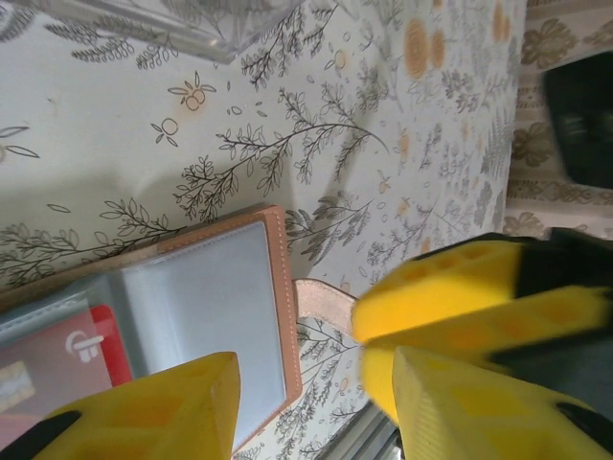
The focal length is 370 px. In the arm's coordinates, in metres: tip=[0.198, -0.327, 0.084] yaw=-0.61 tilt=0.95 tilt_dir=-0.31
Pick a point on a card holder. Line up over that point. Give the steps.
Card holder: pixel (219, 327)
Where the gripper would land: (180, 311)
Gap right in the image ≈ 0.016 m
Gap up in the image ≈ -0.012 m
Image right, in the arm's axes = (cos(yaw), sin(yaw)) = (cos(-0.61), sin(-0.61)) = (0.820, -0.573)
Image up, in the arm's axes = (-sin(yaw), cos(yaw)) = (0.573, 0.820)
Move = gap right · image right + gap up · image up = 0.016 · (0.820, -0.573) + (-0.012) · (0.573, 0.820) = (0.006, -0.019) m
Target = tip + move = (0.198, -0.327) + (0.006, -0.019) = (0.204, -0.346) m
Distance to move = √(0.006² + (-0.019)²) = 0.01992 m
Lined up already (within 0.02 m)? 0.01992 < 0.02, so yes
